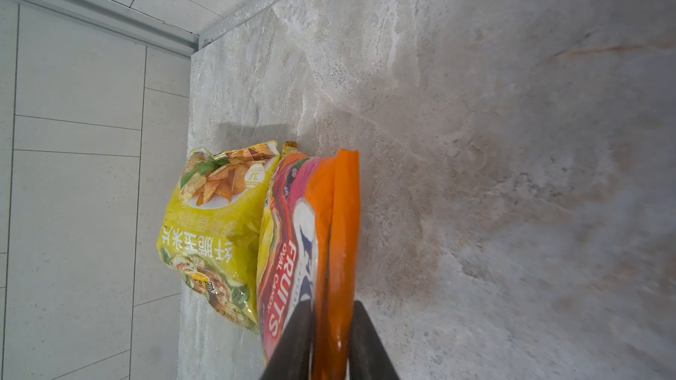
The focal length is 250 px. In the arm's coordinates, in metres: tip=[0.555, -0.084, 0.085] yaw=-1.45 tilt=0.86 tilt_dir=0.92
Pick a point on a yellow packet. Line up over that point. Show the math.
Yellow packet: at (211, 225)
Where the gripper would land: (403, 265)
Offset right in the picture ≈ -0.103 m
Offset up in the picture ≈ 0.018 m
Picture right, in the arm's axes = (cos(yaw), sin(yaw)) = (cos(-1.45), sin(-1.45)) = (0.121, -0.993)
Picture up, in the arm's axes = (-sin(yaw), cos(yaw)) = (0.993, 0.121)
Move = offset right × picture right + offset up × picture up = -0.103 × (0.121, -0.993) + 0.018 × (0.993, 0.121) = (0.005, 0.104) m
Target = tip + move = (0.555, -0.084) + (0.005, 0.104) = (0.560, 0.020) m
Length of the move = √(0.005² + 0.104²) = 0.104 m
Lined up before the move (within 0.02 m)? 0.104 ≥ 0.02, so no
